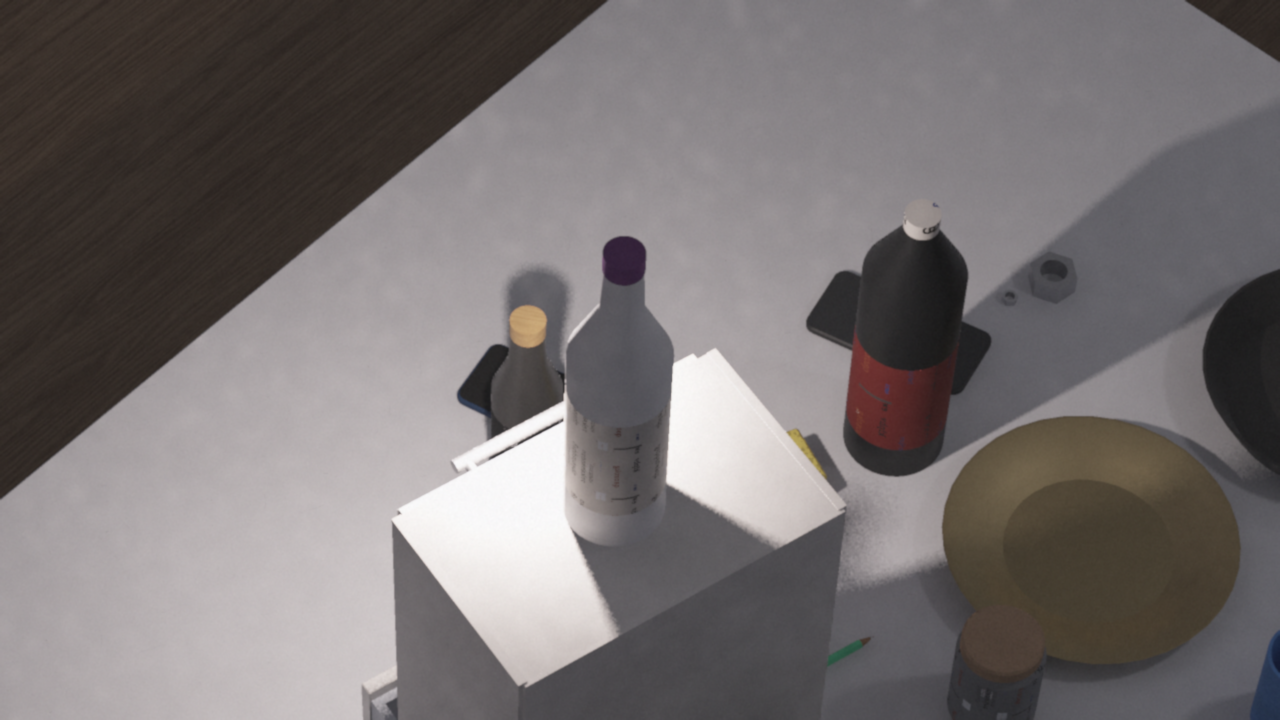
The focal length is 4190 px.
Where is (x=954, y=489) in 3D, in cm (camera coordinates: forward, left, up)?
(358.5, -26.9, -11.1)

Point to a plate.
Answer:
(1093,537)

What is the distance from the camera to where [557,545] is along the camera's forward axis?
3.06 meters

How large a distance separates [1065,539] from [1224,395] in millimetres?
212

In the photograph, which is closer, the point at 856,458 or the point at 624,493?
the point at 624,493

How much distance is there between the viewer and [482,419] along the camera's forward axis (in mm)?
3643

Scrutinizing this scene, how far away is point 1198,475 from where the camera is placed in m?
3.60

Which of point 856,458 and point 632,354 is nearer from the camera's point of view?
point 632,354

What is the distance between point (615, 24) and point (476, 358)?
409 mm

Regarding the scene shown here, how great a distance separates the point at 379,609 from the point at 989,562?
519mm

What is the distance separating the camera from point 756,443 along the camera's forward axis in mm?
3121

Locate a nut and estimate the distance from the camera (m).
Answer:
[1050,287], 3.722 m

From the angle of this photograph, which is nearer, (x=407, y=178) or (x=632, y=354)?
(x=632, y=354)

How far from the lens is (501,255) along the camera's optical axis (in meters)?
3.75

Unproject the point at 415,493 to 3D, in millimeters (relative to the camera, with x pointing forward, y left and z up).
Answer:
(3595, 193, -115)

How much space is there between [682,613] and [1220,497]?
0.72 m

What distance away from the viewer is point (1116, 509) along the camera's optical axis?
3.60 meters

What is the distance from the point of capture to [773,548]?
3066 millimetres

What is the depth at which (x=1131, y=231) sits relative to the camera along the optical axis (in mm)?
3788
